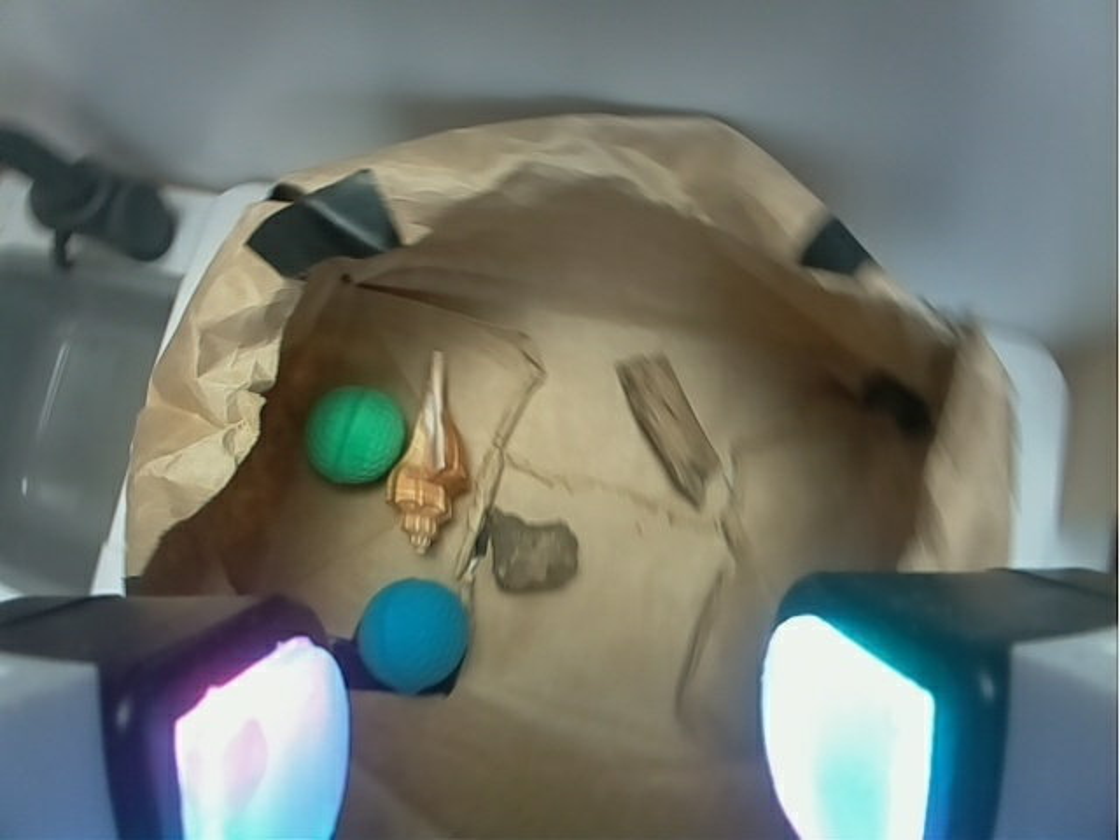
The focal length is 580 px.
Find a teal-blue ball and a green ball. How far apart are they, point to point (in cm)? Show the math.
Teal-blue ball: at (412, 634), depth ≈ 21.1 cm
Green ball: at (357, 436), depth ≈ 22.5 cm
Gap across the image ≈ 7.7 cm
Depth gap = 22.5 - 21.1 = 1.4 cm
Total distance = √(gap across the image² + depth gap²) = √(7.7² + 1.4²) = 7.8 cm
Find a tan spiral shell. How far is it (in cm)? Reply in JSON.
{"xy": [431, 473], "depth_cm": 22.8}
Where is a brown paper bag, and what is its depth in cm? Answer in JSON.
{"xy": [212, 377], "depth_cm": 15.8}
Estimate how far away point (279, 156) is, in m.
0.260
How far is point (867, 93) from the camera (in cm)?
15.7
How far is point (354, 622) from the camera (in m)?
0.247
